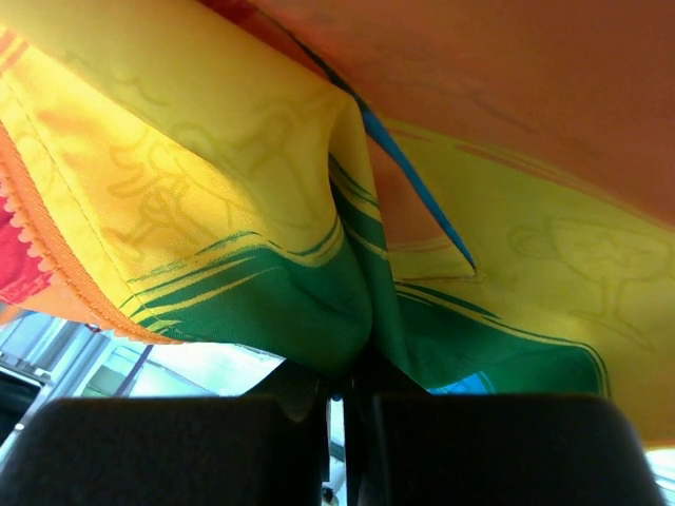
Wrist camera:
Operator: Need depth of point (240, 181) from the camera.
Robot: 8.2 centimetres.
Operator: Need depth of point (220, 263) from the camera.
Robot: 10.3 centimetres.
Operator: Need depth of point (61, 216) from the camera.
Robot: 11.2 centimetres.
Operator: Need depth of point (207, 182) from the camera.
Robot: 9.2 centimetres.
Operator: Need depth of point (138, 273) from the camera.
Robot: 11.6 centimetres.
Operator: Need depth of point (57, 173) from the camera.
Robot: 10.3 centimetres.
